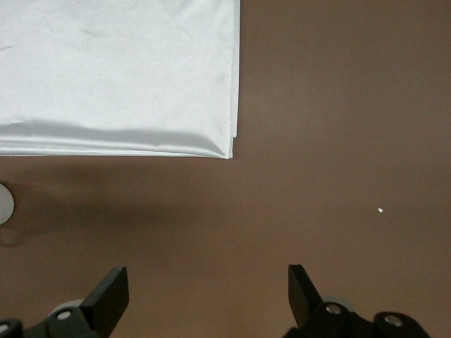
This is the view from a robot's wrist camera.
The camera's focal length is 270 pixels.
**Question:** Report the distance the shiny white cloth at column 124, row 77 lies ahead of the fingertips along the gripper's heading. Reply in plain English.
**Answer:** The forward offset of the shiny white cloth at column 124, row 77 from the gripper's fingertips along the approach axis is 34.1 centimetres.

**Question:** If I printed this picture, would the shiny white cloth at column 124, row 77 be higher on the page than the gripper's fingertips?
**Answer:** Yes.

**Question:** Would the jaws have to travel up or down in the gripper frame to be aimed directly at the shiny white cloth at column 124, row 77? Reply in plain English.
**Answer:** To aim directly at the shiny white cloth at column 124, row 77, the end effector must shift, in its own frame, up.

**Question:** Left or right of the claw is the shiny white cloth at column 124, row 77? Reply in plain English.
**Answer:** Measured against the claw, the shiny white cloth at column 124, row 77 lies left.

